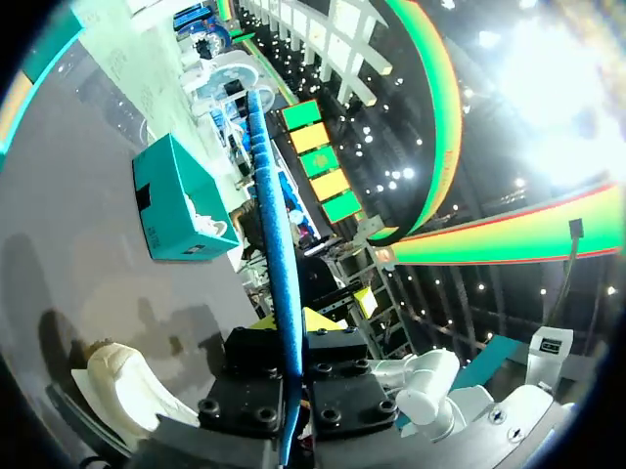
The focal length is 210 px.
Prompt: How far back from the lens is the surface at x=418, y=305? Measure in m. Reply in plain English.
Response: It's 6.61 m away.

Prompt: Estimate how far from the lens the surface at x=424, y=304 is. Measure in m. Reply in plain English.
Response: 6.34 m from the camera.

Prompt: Tell me the distance between the surface at x=404, y=300 and the surface at x=392, y=248. Measure in m. Reply in plain English.
Response: Straight line: 2.35 m.

